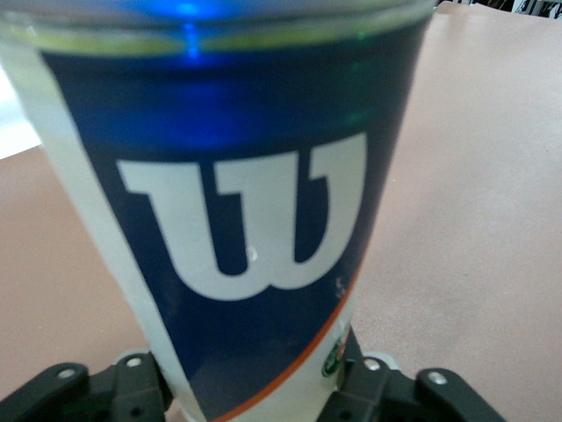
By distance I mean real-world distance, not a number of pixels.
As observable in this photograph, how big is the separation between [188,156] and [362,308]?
0.669 ft

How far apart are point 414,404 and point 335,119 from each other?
0.286ft

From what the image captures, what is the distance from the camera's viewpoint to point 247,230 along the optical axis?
0.079 metres

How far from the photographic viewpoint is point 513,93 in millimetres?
515

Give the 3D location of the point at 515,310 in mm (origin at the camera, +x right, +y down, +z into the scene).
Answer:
(164, 68, 239)

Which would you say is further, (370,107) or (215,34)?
(370,107)

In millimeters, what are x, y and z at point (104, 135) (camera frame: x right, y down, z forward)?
(-36, -16, 67)

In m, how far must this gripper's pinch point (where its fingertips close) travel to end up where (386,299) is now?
0.119

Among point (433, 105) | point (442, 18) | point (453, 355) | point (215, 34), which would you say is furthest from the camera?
point (442, 18)

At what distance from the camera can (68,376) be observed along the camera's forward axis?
10.2cm

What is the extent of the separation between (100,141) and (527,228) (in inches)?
13.55

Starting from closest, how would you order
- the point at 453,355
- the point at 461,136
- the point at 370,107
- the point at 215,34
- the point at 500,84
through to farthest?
the point at 215,34 < the point at 370,107 < the point at 453,355 < the point at 461,136 < the point at 500,84

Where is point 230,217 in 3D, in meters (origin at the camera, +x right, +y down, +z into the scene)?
(-0.012, 0.001, 0.076)

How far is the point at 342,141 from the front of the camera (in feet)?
0.257

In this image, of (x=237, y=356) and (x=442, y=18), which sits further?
(x=442, y=18)

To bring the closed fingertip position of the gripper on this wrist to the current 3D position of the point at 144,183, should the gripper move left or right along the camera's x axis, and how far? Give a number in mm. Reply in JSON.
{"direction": "left", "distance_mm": 19}

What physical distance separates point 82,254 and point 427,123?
420mm

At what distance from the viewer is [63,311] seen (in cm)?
23.9

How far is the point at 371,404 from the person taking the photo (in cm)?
8.7

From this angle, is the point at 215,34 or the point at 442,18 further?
the point at 442,18

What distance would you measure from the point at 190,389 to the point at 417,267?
214 mm

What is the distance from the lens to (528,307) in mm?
241

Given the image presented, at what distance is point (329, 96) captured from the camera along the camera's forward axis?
72 millimetres

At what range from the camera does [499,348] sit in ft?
0.716

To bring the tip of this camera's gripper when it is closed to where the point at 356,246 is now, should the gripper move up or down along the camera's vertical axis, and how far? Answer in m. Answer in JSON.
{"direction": "up", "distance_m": 0.052}

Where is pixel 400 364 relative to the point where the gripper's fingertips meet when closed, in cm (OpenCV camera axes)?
(8.3, 3.1, 4.7)

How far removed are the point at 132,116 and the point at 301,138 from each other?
0.034 meters
